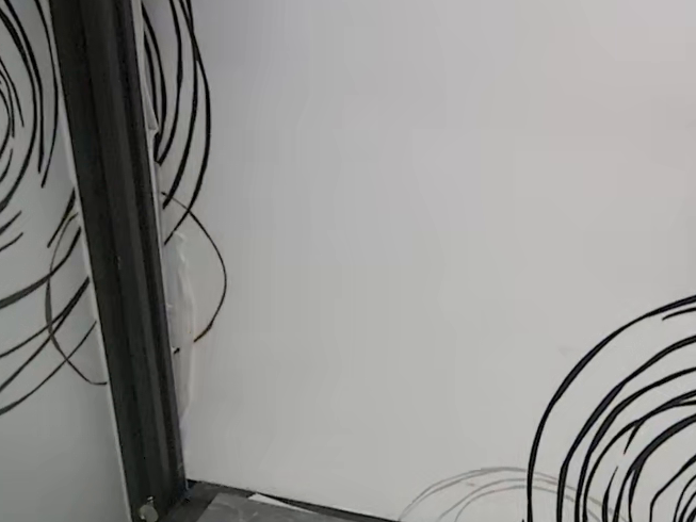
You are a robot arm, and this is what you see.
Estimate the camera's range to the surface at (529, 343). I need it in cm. 46.2 cm
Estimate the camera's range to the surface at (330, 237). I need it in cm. 49.1 cm
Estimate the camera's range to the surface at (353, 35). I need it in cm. 45.1 cm
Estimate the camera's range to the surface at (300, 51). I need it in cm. 46.5 cm
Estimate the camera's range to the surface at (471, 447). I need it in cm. 49.2 cm
